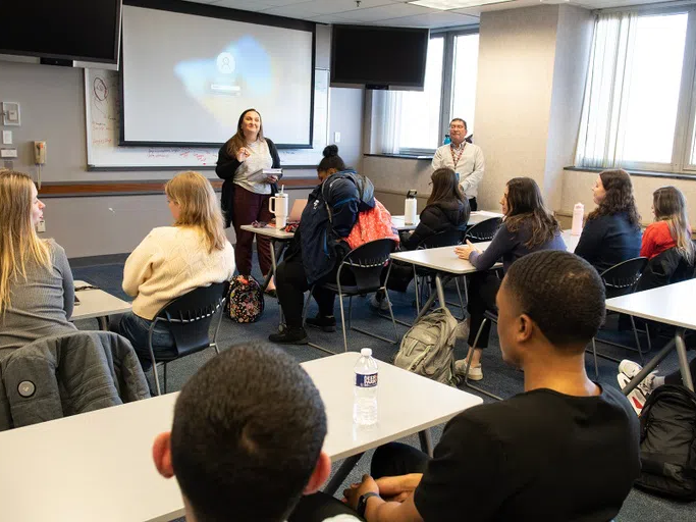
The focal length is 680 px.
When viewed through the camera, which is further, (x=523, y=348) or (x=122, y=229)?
(x=122, y=229)

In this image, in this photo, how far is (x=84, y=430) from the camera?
1.53 m

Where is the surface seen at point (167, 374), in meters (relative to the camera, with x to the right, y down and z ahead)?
(-1.01, 0.64, 3.82)

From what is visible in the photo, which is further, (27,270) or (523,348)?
(27,270)

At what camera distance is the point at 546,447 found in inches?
46.1

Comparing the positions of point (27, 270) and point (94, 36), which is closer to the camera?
point (27, 270)

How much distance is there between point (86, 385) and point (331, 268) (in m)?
2.60

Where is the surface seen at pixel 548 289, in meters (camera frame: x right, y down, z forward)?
(0.39, 0.05, 1.32)

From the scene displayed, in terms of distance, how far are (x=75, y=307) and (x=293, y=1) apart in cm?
477

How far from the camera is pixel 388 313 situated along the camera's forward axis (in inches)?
207

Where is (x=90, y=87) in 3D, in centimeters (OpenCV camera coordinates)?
(-240, -162, 634)

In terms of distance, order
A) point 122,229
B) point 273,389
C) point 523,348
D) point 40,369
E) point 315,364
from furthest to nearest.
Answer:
point 122,229 → point 315,364 → point 40,369 → point 523,348 → point 273,389

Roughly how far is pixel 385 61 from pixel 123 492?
6.89 m

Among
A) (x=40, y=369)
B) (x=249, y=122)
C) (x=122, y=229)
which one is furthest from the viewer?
(x=122, y=229)

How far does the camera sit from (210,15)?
22.9ft

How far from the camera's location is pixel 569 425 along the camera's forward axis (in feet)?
3.93

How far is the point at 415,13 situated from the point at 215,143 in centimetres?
250

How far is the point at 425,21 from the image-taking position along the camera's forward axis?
7634 millimetres

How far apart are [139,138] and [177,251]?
424 centimetres

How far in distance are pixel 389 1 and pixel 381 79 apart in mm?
1201

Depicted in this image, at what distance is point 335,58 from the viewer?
7538mm

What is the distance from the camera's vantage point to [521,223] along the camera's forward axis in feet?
11.7

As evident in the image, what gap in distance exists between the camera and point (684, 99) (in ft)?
20.0
